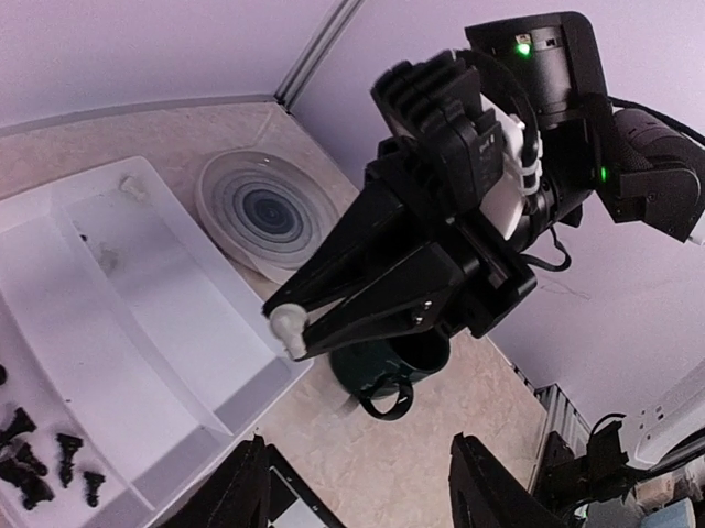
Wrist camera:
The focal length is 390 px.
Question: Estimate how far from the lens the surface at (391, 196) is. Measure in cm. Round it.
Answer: Its depth is about 17 centimetres.

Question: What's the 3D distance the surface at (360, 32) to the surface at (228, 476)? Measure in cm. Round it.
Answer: Around 68 centimetres, point to point.

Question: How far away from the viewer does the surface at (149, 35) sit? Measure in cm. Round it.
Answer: Approximately 38 centimetres.

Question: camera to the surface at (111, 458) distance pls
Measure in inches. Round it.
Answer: Close to 8 inches.

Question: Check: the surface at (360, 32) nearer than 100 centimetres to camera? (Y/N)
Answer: Y

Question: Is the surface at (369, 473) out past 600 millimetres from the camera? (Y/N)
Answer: N

